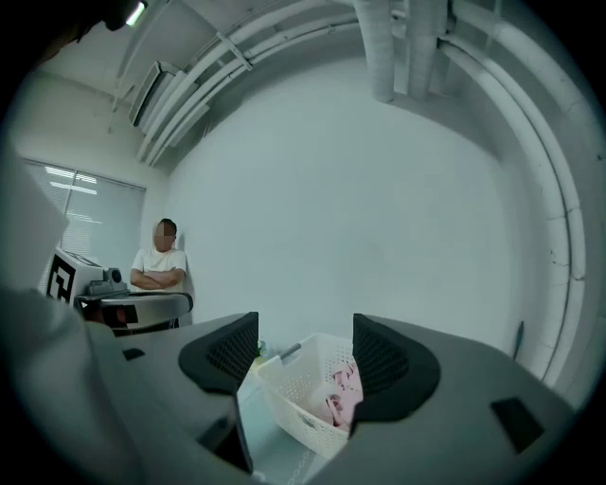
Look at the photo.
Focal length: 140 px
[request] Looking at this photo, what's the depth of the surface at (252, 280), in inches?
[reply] It's 28.4 in away.
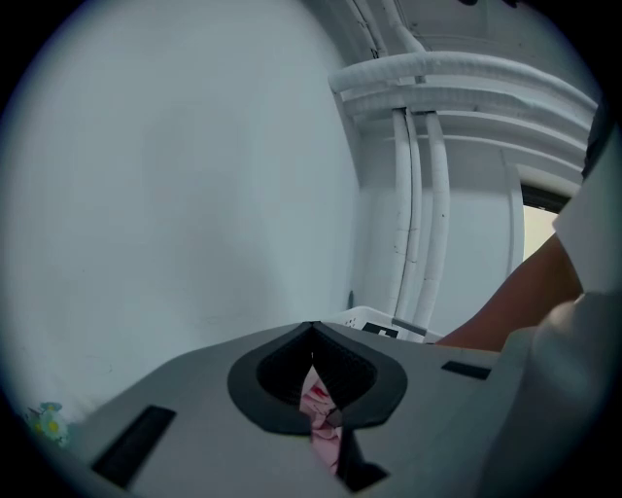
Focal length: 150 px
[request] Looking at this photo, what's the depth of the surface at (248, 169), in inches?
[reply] It's 12.4 in away.
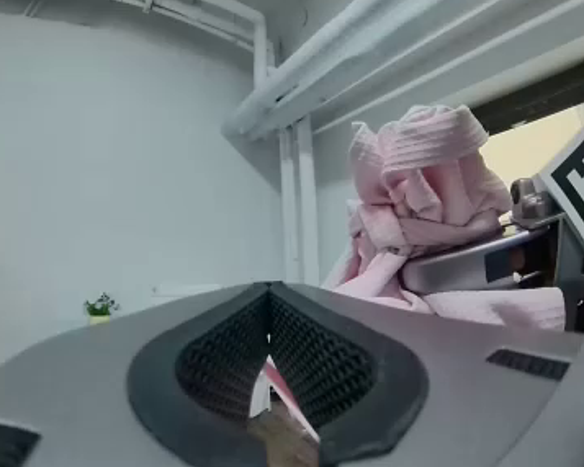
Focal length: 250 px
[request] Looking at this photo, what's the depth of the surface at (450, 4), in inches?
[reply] It's 23.6 in away.
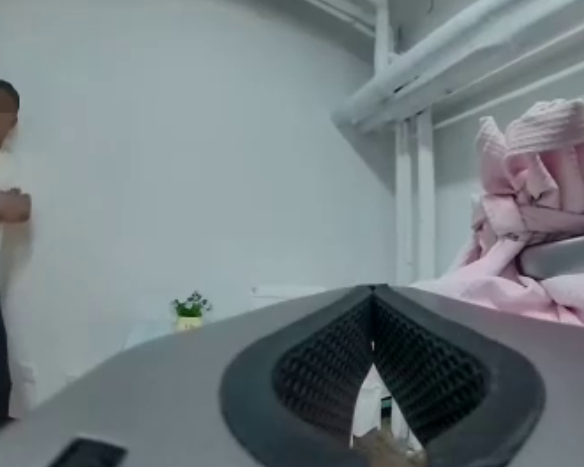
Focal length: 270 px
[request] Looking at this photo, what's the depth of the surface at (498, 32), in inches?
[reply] It's 24.7 in away.
